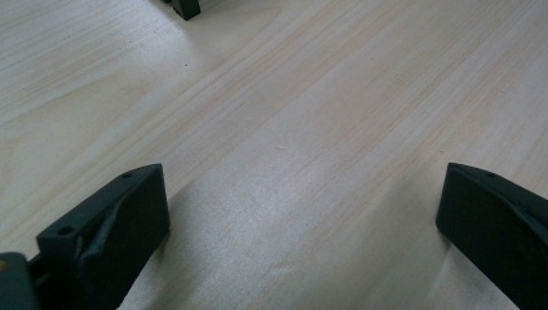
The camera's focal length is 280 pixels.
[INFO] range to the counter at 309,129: 14.4 centimeters.
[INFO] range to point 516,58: 16.4 centimeters.
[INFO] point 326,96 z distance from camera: 15.4 centimeters.
